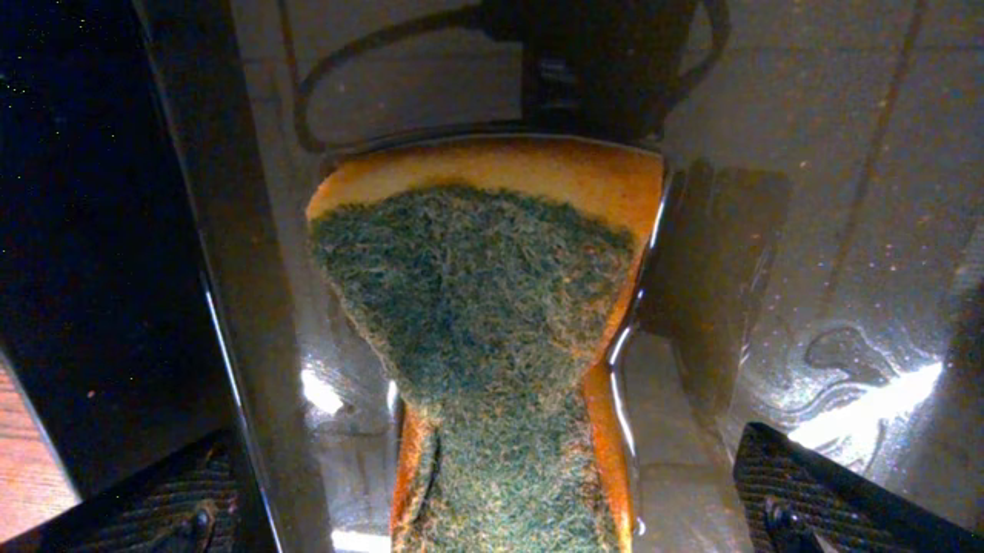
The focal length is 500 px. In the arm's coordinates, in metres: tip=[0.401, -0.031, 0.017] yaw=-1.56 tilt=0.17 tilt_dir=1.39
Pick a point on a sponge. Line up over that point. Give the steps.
Sponge: pixel (492, 338)
Going straight down, the gripper lands at: (486, 452)
Gap right in the picture: about 0.000 m
Gap up in the picture: about 0.024 m
Picture right, in the arm's axes = (cos(yaw), sin(yaw)) = (cos(-1.56), sin(-1.56)) = (0.011, -1.000)
Picture up, in the arm's axes = (-sin(yaw), cos(yaw)) = (1.000, 0.011)
Move = gap right * picture right + gap up * picture up = 0.000 * (0.011, -1.000) + 0.024 * (1.000, 0.011) = (0.024, 0.000) m
Target = tip + move = (0.401, -0.031) + (0.024, 0.000) = (0.425, -0.031) m
Distance to move = sqrt(0.024^2 + 0.000^2) = 0.024 m
Lined up already (within 0.02 m)? 0.024 >= 0.02, so no
